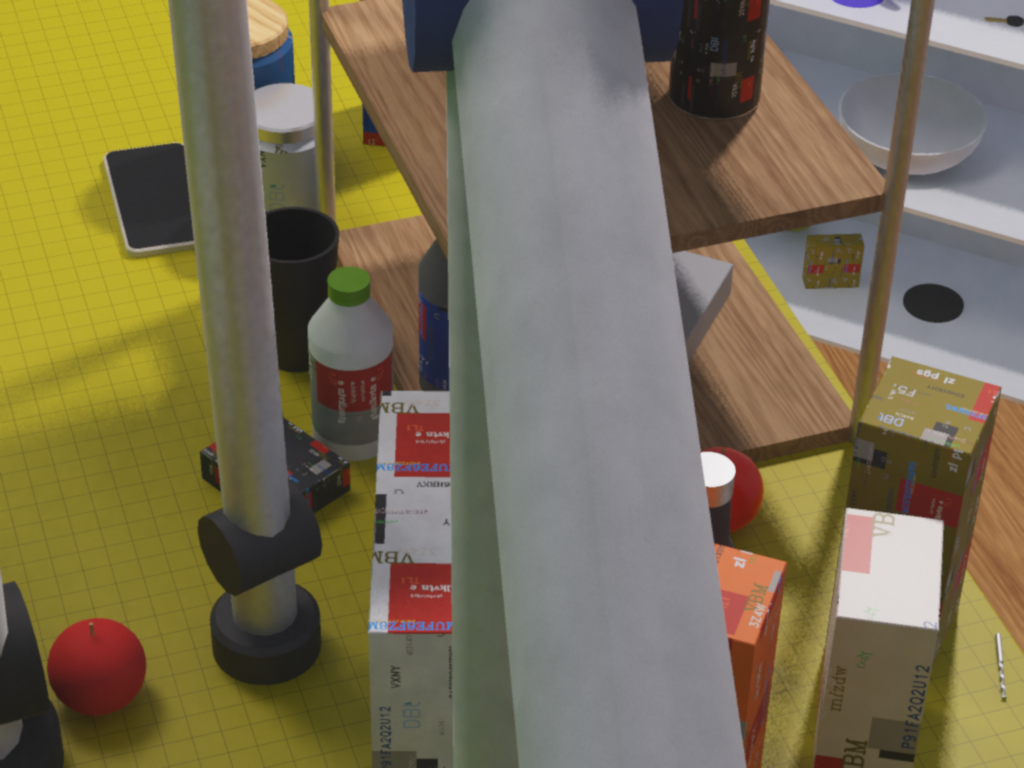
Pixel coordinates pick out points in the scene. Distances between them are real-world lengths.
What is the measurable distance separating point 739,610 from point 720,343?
0.512m

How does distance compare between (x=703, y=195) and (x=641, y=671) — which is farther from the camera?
(x=703, y=195)

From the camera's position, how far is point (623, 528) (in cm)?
81.0

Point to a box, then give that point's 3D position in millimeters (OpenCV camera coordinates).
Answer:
(412, 585), at (-60, 121, 1442)

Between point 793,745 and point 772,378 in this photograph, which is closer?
point 793,745

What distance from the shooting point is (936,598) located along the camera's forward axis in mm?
1431

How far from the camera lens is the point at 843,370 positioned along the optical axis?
3.306 metres

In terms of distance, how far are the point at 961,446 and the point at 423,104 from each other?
477mm

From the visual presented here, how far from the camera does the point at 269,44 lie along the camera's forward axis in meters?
1.932

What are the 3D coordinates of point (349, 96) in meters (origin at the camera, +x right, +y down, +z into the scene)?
(-0.144, -0.256, 2.133)

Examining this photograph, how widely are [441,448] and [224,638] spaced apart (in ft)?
0.637

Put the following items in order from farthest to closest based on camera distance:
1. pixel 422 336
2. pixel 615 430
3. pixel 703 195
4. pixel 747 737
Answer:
1. pixel 422 336
2. pixel 703 195
3. pixel 747 737
4. pixel 615 430

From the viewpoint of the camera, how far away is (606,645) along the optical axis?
2.585 ft

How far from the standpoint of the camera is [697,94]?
1.693 m

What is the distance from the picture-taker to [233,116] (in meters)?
1.333

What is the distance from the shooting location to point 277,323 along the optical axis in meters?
1.803

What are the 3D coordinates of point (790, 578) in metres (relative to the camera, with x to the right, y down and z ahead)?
(0.195, 0.136, 1.676)

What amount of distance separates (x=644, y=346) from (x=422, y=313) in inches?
35.66
